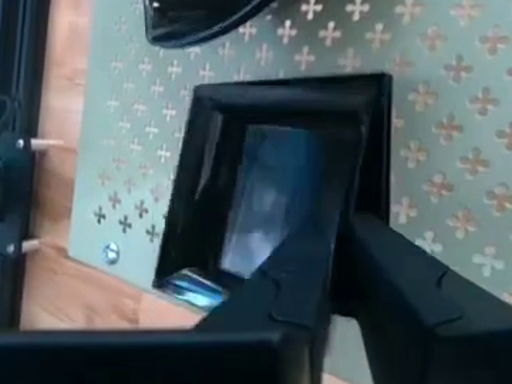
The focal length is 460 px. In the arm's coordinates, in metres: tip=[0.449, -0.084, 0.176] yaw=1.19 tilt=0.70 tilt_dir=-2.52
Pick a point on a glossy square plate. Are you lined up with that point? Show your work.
Glossy square plate: pixel (278, 182)
Going straight down, the gripper lands at: (394, 213)
Offset right in the picture ≈ -0.026 m
Offset up in the picture ≈ 0.009 m
Picture right, in the arm's axes = (cos(yaw), sin(yaw)) = (cos(1.19), sin(1.19)) = (0.372, 0.928)
Picture up, in the arm's axes = (-sin(yaw), cos(yaw)) = (-0.928, 0.372)
Move = offset right * picture right + offset up * picture up = -0.026 * (0.372, 0.928) + 0.009 * (-0.928, 0.372) = (-0.018, -0.021) m
Target = tip + move = (0.449, -0.084) + (-0.018, -0.021) = (0.431, -0.105) m
Length of the move = sqrt((-0.018)^2 + (-0.021)^2) = 0.028 m
Lined up (within 0.02 m)? 0.028 >= 0.02, so no
